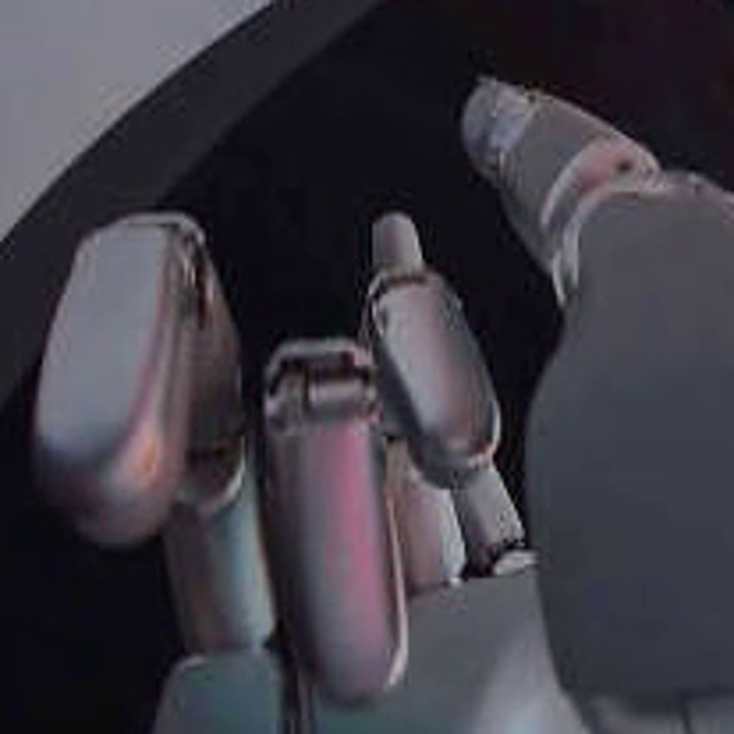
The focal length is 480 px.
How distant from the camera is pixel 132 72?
22.3 centimetres

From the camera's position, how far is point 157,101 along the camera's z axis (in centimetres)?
26.8

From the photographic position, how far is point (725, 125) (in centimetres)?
126.5

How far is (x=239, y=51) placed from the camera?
31.3 centimetres

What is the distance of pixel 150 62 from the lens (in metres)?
0.23

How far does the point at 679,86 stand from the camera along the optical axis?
124.8cm

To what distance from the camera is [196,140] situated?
33.5cm

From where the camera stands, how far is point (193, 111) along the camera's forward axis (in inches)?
12.16

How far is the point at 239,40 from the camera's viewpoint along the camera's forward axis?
0.996 ft
